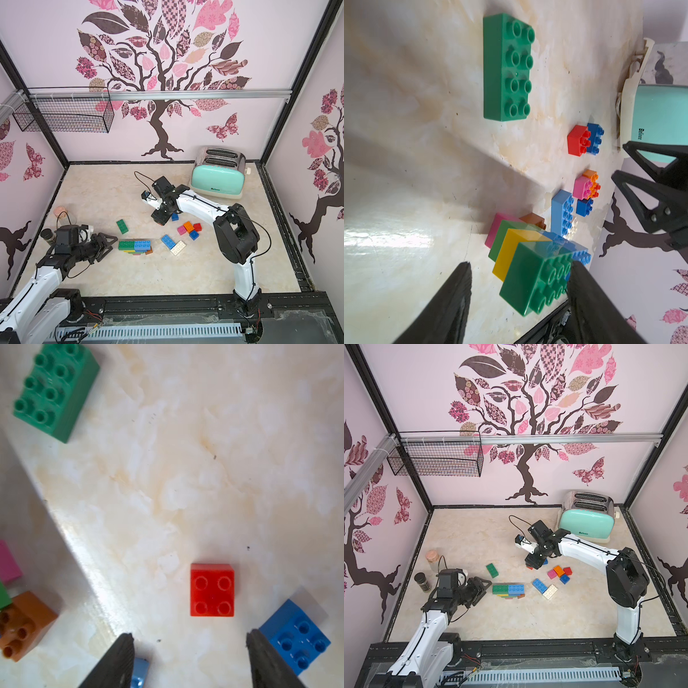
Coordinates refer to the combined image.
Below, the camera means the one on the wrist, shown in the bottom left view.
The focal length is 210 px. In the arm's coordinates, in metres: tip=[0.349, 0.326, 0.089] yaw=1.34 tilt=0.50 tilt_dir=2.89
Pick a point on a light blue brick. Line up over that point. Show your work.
Light blue brick: at (138, 682)
Spot straight below the gripper: (191, 606)
Offset right in the picture: about -0.037 m
Offset up in the picture: about -0.053 m
Picture right, in the arm's axes = (cos(yaw), sin(yaw)) = (cos(1.34), sin(1.34)) = (0.229, 0.973)
Picture up, in the arm's axes = (-sin(yaw), cos(yaw)) = (-0.973, 0.229)
Move = offset right * picture right + offset up * picture up = -0.037 * (0.229, 0.973) + (-0.053) * (-0.973, 0.229) = (0.043, -0.048) m
Goal = tip + move = (0.349, 0.326) + (0.043, -0.048) = (0.392, 0.278) m
Length of the move = sqrt(0.043^2 + (-0.048)^2) = 0.064 m
Lined up to begin with (within 0.02 m)? 0.064 >= 0.02, so no
